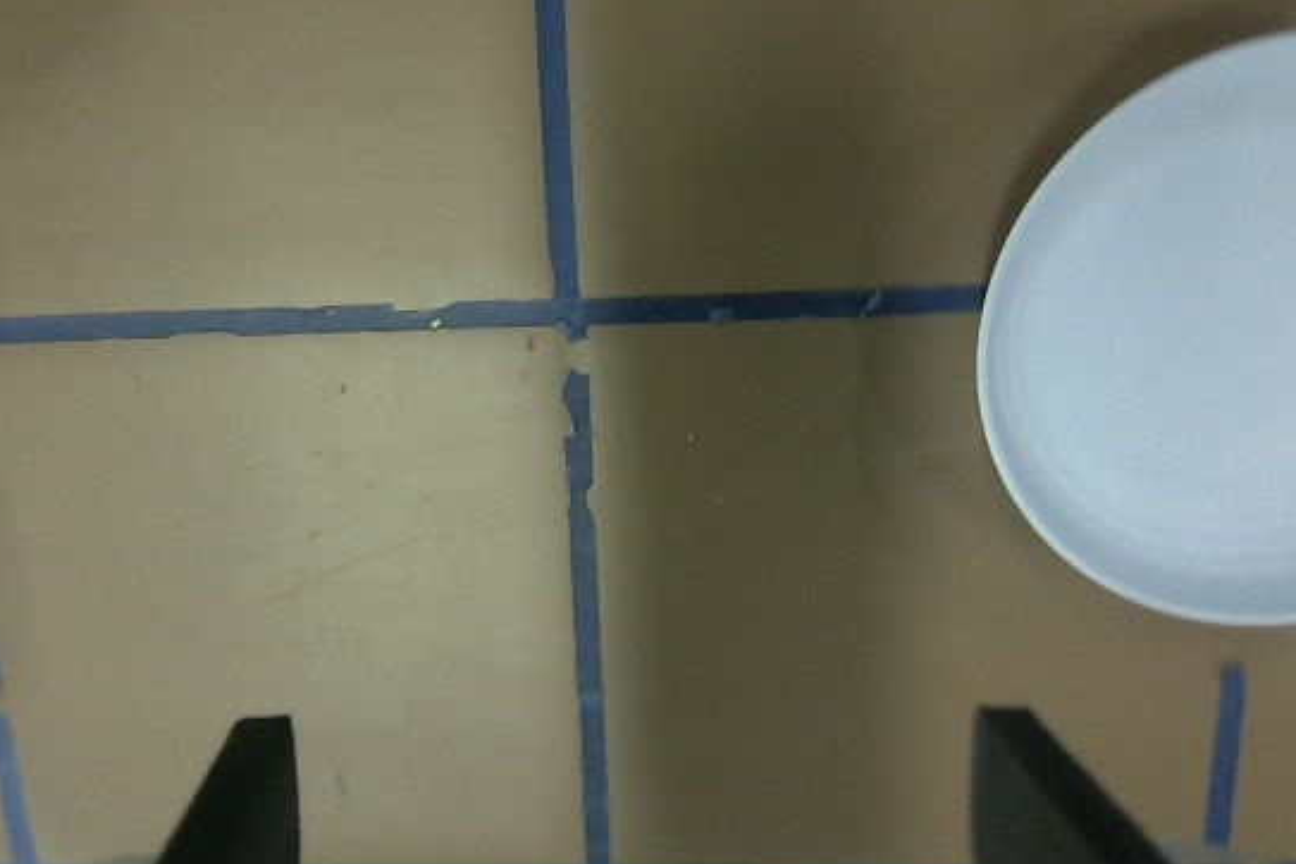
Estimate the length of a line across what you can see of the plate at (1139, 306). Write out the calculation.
Physical size ≈ 18.3 cm
Edges: (1136, 96), (1136, 600)
Size in pixels = 600 - 96 = 504 px
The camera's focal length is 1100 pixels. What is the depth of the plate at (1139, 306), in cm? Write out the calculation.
Distance = focal length · physical size / size in pixels = 1100 · 18.3 / 504 = 39.9 cm
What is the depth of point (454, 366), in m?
0.43
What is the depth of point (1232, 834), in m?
0.47
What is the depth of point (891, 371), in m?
0.42
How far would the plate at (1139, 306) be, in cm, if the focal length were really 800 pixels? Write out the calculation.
Distance = focal length · physical size / size in pixels = 800 · 18.3 / 504 = 29.0 cm
